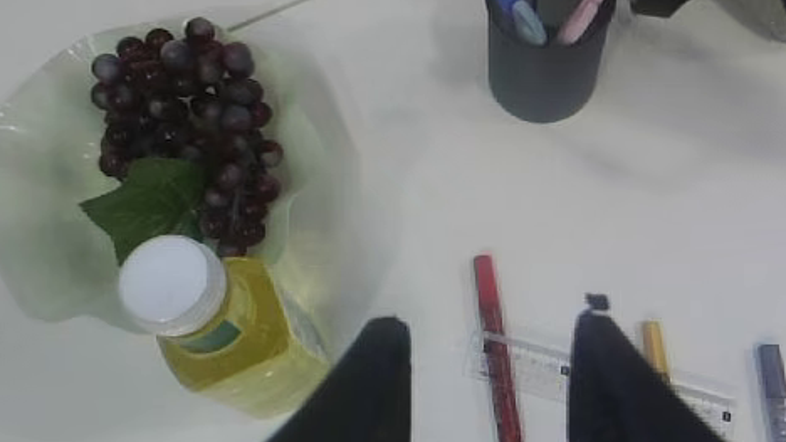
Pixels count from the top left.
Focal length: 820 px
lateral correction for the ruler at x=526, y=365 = Right
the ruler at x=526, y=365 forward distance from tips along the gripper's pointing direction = 343 mm
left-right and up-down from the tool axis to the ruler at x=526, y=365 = Right: 27 mm, down: 241 mm
